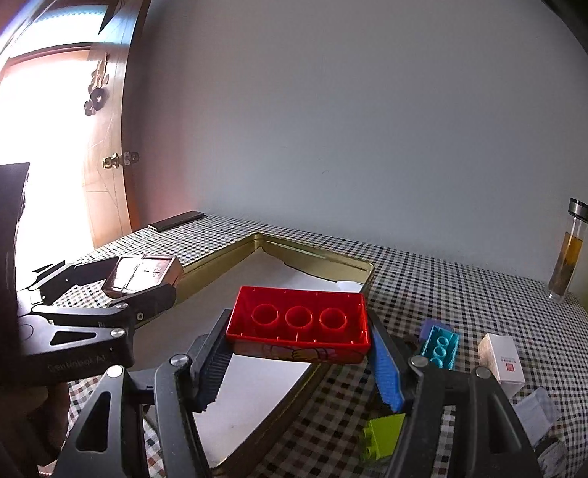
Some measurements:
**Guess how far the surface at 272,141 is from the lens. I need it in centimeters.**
Roughly 46.7 centimeters.

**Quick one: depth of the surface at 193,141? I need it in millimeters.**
Roughly 577 millimeters.

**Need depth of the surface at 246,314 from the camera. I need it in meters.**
Roughly 0.102 meters.

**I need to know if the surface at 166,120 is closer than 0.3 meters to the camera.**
Nope.

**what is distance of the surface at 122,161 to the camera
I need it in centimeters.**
Roughly 65.2 centimeters.

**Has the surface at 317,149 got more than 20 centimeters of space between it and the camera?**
Yep.

